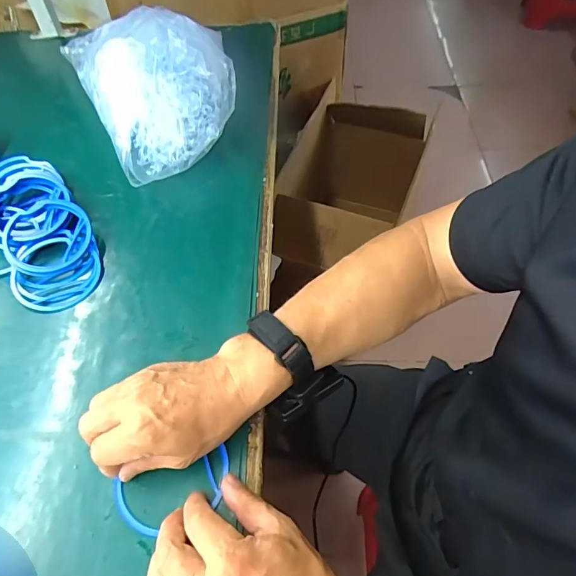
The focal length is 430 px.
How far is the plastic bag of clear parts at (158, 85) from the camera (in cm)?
56.5
